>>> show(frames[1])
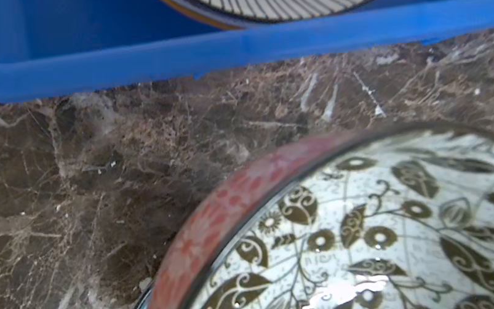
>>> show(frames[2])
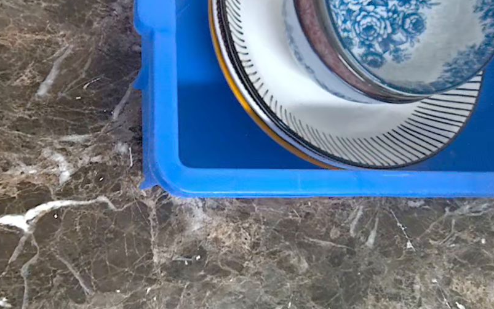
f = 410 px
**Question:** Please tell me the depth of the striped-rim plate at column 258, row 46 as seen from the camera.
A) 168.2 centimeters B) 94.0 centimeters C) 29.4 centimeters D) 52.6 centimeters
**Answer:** C

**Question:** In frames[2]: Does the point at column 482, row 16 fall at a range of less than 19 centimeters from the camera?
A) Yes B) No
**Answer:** B

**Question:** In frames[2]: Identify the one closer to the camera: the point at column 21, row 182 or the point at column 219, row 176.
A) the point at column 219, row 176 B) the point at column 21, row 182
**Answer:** A

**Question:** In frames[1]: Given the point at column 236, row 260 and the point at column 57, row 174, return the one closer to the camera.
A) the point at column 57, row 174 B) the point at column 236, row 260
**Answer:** B

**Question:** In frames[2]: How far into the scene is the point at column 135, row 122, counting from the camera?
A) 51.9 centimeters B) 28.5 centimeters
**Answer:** B

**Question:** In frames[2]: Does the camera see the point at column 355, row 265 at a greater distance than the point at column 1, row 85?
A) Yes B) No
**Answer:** A

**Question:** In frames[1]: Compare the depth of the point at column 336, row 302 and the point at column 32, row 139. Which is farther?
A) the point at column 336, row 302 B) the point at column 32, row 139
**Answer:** B

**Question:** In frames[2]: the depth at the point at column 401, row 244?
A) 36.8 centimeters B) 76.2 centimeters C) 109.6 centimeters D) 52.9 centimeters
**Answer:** A

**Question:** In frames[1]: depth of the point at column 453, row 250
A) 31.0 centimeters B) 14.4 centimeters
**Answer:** B

